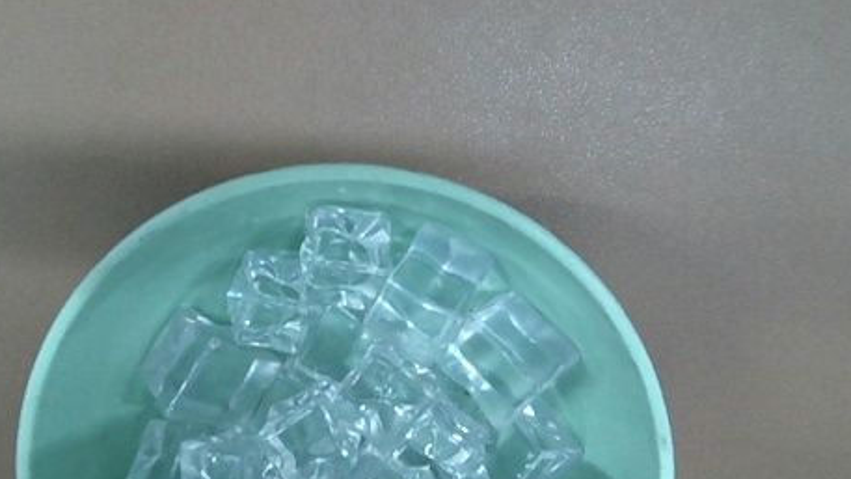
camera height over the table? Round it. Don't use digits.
Nineteen centimetres
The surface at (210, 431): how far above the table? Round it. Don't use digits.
Three centimetres
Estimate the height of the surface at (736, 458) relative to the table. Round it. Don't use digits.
Zero centimetres
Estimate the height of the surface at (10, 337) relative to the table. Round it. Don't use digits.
Zero centimetres
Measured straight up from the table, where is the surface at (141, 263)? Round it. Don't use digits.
Four centimetres
